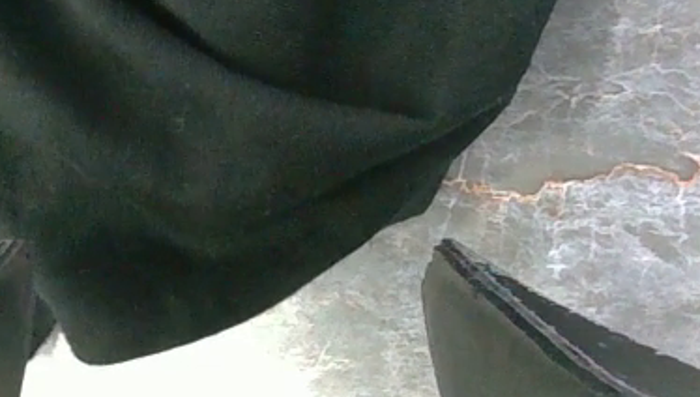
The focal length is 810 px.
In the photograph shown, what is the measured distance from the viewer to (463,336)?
0.129 metres

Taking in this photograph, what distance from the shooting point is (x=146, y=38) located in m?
0.139

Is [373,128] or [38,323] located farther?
[38,323]

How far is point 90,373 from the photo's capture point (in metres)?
0.210

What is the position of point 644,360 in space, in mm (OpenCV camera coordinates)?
(32, 18, 96)

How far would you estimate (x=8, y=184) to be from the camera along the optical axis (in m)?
0.149

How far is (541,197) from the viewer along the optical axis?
180mm

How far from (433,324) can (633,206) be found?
0.181 ft

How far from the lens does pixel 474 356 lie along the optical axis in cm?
12.3

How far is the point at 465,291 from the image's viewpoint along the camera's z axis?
0.127 meters

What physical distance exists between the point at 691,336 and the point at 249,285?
0.300ft

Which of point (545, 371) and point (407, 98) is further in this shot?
point (407, 98)

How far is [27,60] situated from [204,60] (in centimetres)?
3.3

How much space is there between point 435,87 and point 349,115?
16 mm

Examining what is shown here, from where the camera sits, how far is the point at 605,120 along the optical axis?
0.575 ft

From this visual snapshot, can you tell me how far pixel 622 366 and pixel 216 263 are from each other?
8.3 centimetres

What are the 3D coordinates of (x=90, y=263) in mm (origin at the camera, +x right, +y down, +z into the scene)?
(-51, 13, 153)

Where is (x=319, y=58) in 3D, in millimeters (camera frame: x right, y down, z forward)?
(-6, -25, 143)

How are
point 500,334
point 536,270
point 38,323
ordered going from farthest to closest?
point 38,323 → point 536,270 → point 500,334

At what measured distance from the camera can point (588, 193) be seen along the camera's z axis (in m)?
0.178

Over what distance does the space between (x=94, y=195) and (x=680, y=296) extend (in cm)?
12.0

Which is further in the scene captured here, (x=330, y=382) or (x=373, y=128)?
(x=330, y=382)

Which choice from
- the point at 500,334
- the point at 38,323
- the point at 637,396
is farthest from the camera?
the point at 38,323
